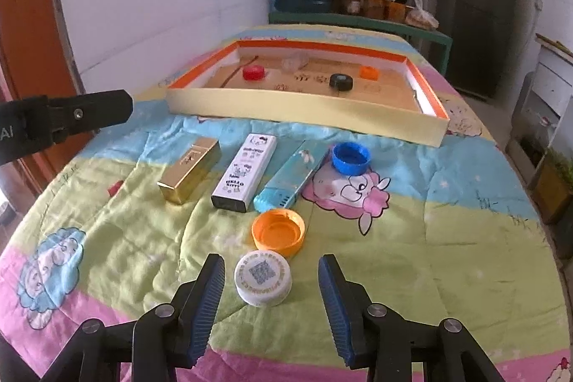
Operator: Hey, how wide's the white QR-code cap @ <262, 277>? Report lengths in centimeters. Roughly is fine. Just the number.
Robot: 3
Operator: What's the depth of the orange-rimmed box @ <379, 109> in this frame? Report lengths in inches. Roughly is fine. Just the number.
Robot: 8
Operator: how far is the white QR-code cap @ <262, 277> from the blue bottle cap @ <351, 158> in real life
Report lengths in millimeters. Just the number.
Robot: 126
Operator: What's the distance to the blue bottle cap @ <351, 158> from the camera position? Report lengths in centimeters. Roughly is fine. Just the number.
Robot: 20
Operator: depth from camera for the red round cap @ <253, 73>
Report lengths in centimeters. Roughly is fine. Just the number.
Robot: 31
